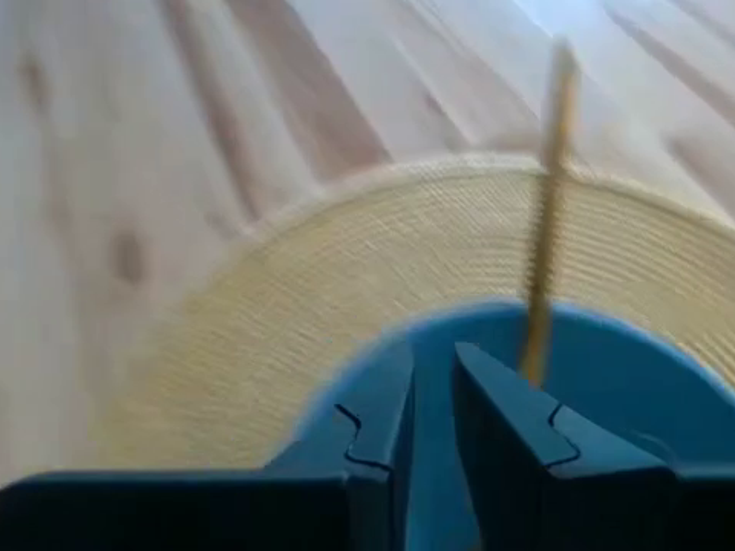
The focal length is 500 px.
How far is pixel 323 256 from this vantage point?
0.256 meters

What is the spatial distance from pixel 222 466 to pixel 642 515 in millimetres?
204

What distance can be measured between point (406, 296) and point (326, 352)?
47 millimetres

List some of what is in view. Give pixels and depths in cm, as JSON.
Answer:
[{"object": "slender wooden utensil", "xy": [548, 230], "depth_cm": 24.8}]

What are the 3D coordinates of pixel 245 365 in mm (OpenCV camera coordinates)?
(-56, 42, 234)

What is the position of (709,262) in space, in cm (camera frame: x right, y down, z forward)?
(16.4, -0.6, 22.9)

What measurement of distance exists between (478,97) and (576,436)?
271 mm

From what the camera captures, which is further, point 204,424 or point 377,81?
point 377,81

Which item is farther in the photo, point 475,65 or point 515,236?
point 475,65

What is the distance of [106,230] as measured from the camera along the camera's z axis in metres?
0.281

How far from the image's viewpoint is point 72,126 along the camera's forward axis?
1.064 ft

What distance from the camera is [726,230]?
0.236 m

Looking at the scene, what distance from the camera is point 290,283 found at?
9.88 inches

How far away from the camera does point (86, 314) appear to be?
258 mm

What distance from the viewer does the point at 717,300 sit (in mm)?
220

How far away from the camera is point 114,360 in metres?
0.243

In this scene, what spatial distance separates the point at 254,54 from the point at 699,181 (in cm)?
28.3

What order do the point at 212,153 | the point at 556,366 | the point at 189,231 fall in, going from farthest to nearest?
1. the point at 212,153
2. the point at 189,231
3. the point at 556,366
